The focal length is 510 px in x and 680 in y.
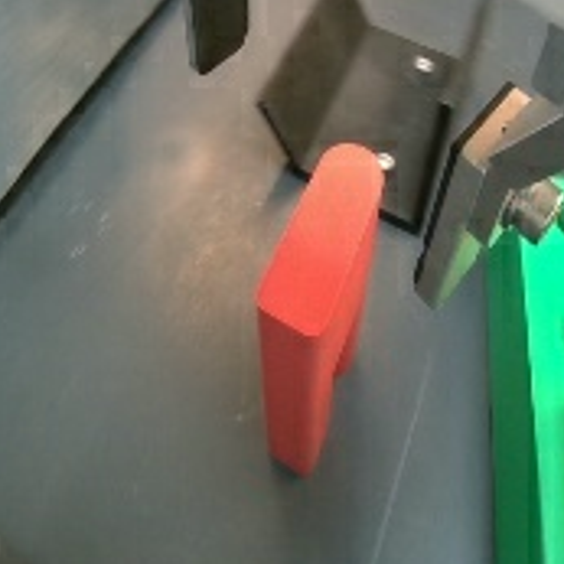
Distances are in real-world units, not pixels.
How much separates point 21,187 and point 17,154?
16 mm

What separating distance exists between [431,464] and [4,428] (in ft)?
0.67

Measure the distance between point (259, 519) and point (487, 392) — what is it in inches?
4.76

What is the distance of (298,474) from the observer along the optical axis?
23.9 centimetres

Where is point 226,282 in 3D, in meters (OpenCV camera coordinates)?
(-0.031, 0.000, 0.283)

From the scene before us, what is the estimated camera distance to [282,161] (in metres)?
0.32

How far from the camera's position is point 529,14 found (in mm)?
381

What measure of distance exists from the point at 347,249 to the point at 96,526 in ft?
0.49

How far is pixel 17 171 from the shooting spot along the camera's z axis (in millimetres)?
303

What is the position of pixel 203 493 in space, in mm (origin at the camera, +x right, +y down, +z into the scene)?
(-36, 72, 236)

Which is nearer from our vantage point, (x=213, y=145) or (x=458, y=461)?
(x=458, y=461)

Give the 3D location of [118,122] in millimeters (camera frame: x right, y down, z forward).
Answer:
(-108, -79, 334)

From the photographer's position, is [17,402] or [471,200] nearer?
[471,200]

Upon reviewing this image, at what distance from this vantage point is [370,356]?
10.38 inches

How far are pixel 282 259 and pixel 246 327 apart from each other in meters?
0.11

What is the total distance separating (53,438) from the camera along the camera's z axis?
247 mm

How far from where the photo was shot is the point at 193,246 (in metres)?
0.29

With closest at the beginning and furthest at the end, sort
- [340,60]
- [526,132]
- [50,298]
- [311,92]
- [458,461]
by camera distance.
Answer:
[526,132] → [458,461] → [50,298] → [311,92] → [340,60]

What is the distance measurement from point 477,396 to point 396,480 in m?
0.05

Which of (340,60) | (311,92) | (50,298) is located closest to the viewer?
(50,298)

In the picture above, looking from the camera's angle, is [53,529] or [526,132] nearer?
[526,132]

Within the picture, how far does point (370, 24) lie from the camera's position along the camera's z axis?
36.3 centimetres

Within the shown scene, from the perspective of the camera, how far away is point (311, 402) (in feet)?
0.62
